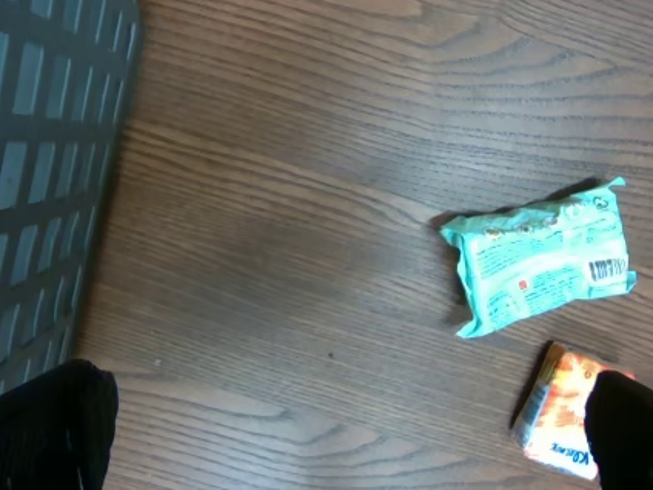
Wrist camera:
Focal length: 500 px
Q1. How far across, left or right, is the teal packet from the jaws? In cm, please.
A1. 12.1 cm right

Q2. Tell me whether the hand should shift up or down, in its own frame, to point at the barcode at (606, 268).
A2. down

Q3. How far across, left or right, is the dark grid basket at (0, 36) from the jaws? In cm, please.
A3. 11.2 cm left

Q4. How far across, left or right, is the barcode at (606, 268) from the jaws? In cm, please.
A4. 16.3 cm right

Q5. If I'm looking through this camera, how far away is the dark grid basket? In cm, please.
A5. 16.0 cm

